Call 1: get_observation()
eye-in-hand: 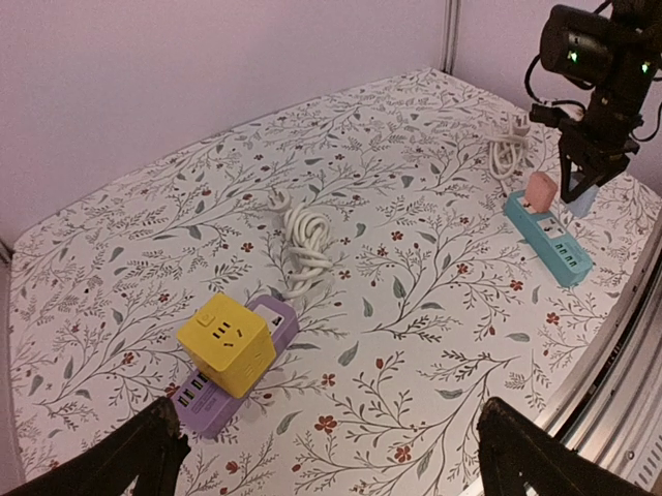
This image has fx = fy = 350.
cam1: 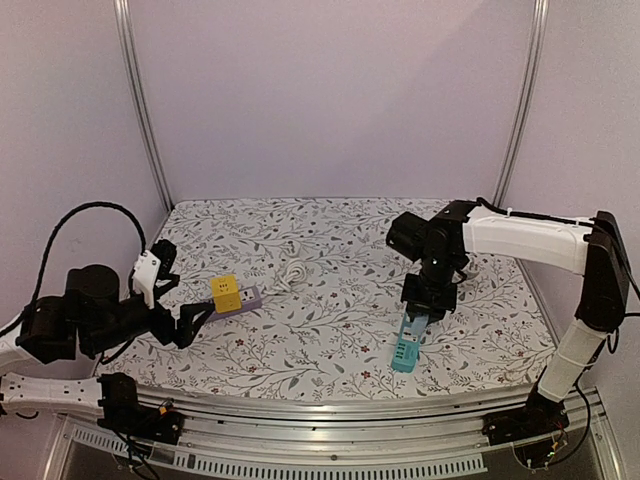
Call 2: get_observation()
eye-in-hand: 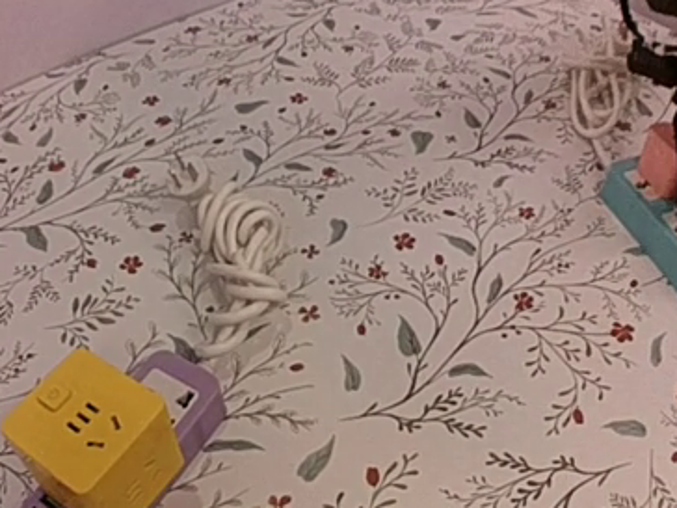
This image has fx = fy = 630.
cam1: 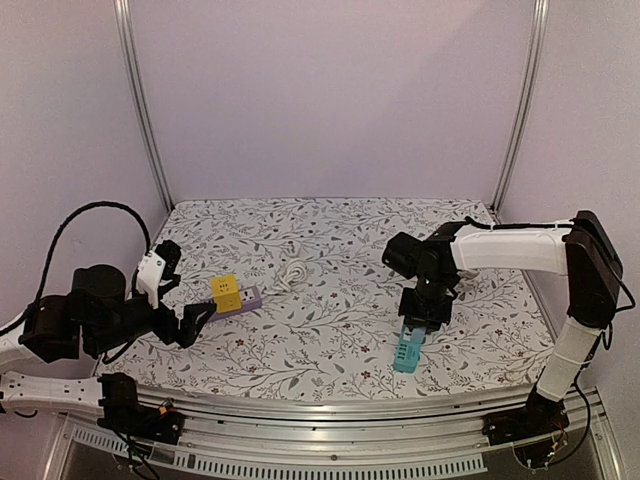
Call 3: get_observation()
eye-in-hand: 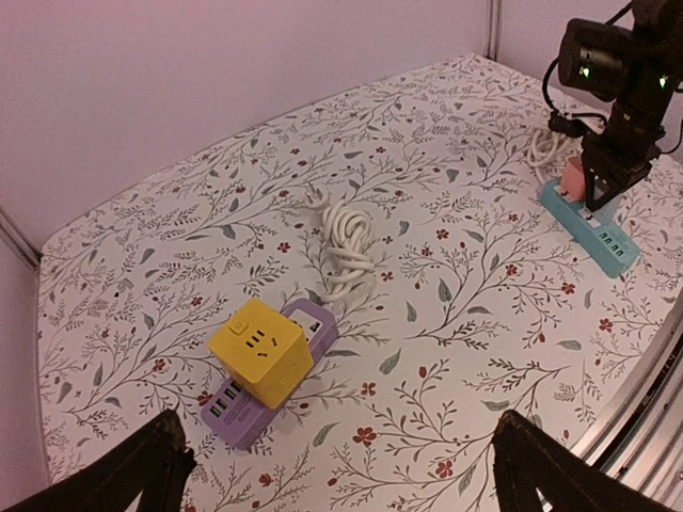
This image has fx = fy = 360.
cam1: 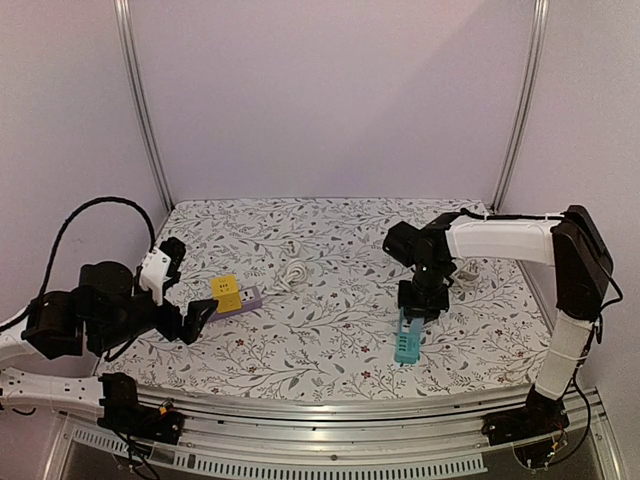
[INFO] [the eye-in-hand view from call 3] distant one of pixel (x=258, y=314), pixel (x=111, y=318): Pixel (x=111, y=318)
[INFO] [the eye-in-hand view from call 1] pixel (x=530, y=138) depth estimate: 62.4 cm
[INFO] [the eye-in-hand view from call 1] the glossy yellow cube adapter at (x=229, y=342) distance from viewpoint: 26.6 cm
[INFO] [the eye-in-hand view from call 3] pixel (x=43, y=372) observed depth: 36.2 cm
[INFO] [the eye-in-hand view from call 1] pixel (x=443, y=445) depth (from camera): 27.7 cm
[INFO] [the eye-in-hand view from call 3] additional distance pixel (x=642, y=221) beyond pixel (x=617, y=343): 10.0 cm
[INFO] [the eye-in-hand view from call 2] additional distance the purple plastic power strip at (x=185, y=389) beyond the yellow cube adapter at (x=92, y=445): 9.0 cm
